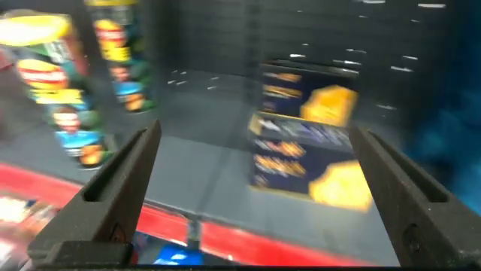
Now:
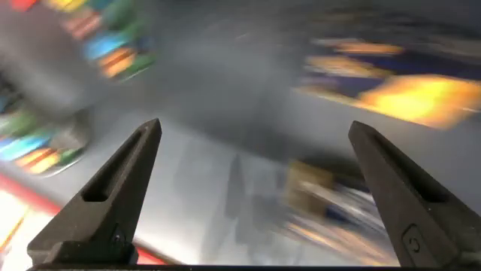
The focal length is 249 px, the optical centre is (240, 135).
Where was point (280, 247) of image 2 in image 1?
[259, 198]
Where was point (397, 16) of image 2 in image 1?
[321, 53]
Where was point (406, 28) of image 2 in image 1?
[327, 59]
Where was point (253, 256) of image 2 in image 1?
[239, 204]
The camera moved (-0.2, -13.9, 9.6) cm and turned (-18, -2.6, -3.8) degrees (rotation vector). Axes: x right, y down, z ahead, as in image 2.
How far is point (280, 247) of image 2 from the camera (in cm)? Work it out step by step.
Match in image 1: (259, 198)
Lens distortion: small
With the camera's turn undone = (259, 198) rotated by (18, 2.6, 3.8) degrees = (268, 120)
Disparity in y = 120 - 247 = -127 px
Pixels from centre = 120 - 135 = -15 px
Depth = (focal length * move down - pixels from centre * move ahead) / disparity = (249 * (-13.9) - (-15) * 9.6) / (-127) = (-3461.1 - (-144)) / (-127) = -3317.1 / (-127) = 26.1 cm
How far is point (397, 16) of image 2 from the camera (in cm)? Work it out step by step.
Match in image 1: (321, 53)
Lens distortion: small
With the camera's turn undone = (321, 53) rotated by (18, 2.6, 3.8) degrees = (359, -42)
Disparity in y = -42 - 16 = -58 px
Pixels from centre = -42 - 135 = -177 px
Depth = (focal length * move down - pixels from centre * move ahead) / disparity = (249 * (-13.9) - (-177) * 9.6) / (-58) = (-3461.1 - (-1699.2)) / (-58) = -1761.9 / (-58) = 30.4 cm
